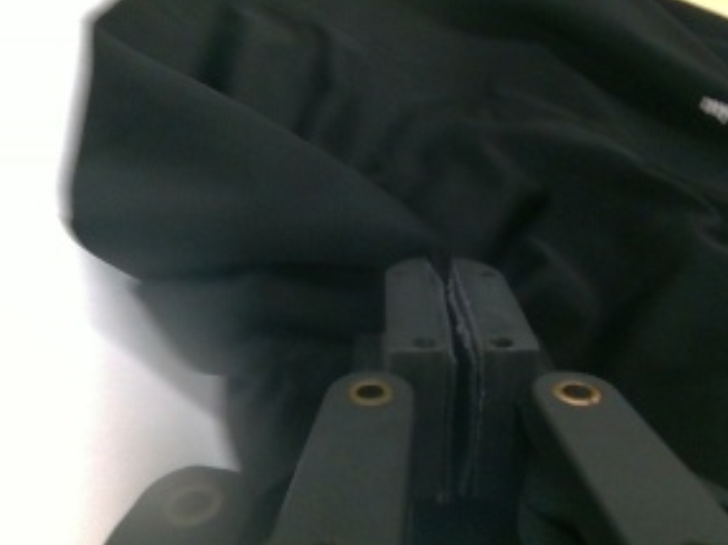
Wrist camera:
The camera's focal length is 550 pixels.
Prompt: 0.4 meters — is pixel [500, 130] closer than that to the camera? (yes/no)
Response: yes

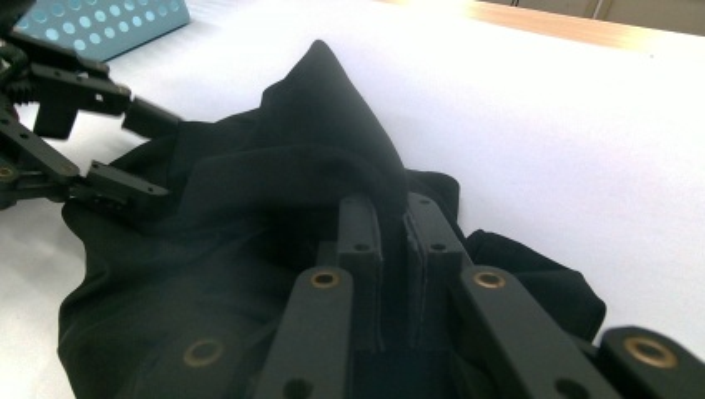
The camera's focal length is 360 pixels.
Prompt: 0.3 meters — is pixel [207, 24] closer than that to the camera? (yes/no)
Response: no

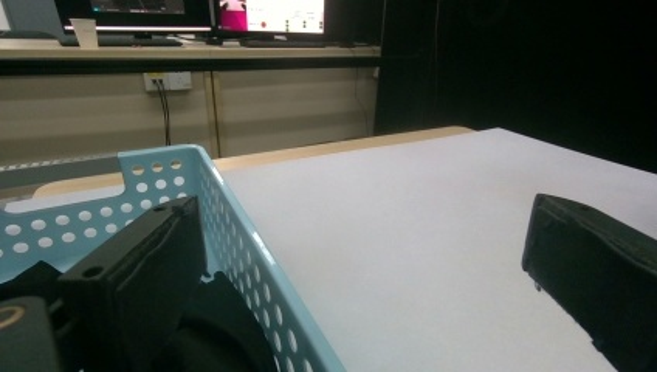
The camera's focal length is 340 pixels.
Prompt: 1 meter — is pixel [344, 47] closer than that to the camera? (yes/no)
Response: no

